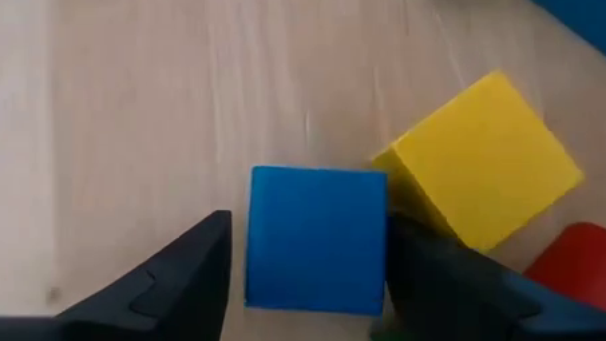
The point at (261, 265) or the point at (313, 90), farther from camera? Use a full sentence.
Between the point at (261, 265) and the point at (313, 90), the object deeper in the scene is the point at (313, 90).
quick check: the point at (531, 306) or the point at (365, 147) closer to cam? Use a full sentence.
Comparing the point at (531, 306) and the point at (365, 147), the smaller distance from the camera belongs to the point at (531, 306).
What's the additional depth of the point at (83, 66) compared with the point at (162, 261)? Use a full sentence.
The offset in depth of the point at (83, 66) relative to the point at (162, 261) is 43 mm.
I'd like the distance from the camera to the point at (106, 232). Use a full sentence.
Seen from the camera, the point at (106, 232) lies at a depth of 116 mm.
